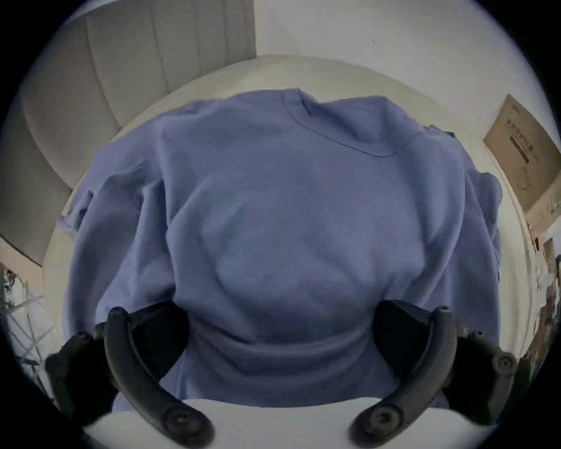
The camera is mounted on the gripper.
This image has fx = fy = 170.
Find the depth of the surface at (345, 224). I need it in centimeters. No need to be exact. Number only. 14
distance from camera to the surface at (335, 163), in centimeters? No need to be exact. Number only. 16
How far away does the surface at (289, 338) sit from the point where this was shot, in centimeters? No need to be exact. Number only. 11
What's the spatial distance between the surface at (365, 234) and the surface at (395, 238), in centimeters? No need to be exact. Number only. 4
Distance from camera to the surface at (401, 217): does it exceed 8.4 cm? yes
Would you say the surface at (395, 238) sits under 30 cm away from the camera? yes
